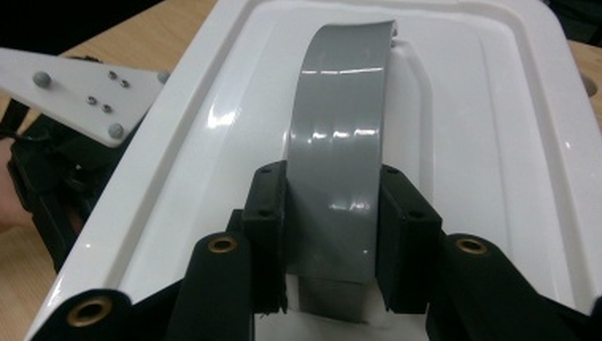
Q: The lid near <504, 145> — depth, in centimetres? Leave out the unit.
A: 16.0
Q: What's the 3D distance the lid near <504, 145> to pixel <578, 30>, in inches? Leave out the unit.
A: 77.8
